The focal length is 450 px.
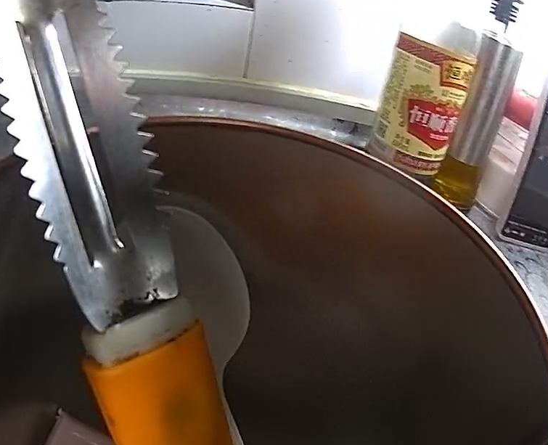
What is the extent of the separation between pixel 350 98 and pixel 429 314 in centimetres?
35.9

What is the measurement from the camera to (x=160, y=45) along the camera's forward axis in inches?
14.65

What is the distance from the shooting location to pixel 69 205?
6.5cm

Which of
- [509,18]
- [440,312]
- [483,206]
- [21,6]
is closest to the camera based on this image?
[21,6]

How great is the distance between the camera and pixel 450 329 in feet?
0.275

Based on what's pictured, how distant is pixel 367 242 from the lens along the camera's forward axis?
9.4cm

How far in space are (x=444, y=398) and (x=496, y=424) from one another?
0.016m

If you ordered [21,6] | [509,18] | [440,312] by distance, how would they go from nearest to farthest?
1. [21,6]
2. [440,312]
3. [509,18]

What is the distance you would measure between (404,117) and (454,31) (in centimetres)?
7.8

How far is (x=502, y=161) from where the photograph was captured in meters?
0.375

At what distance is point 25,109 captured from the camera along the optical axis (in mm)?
61

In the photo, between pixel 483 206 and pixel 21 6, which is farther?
pixel 483 206

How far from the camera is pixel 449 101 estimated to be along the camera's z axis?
1.004 feet

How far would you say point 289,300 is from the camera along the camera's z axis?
107mm

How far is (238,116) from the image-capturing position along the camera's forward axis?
15.90 inches

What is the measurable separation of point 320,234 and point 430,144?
261 millimetres

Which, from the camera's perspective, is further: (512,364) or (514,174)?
(514,174)

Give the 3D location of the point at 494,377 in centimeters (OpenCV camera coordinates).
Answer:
(4.3, 2.6, 7.4)

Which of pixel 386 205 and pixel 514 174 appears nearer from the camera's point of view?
pixel 386 205

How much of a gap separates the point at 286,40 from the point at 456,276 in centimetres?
34.7

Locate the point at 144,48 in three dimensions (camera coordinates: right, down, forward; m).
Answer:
(-0.108, -0.162, 0.372)

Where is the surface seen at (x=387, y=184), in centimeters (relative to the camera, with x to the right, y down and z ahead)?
(2.3, -0.8, 8.8)

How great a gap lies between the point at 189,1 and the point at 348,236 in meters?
0.337
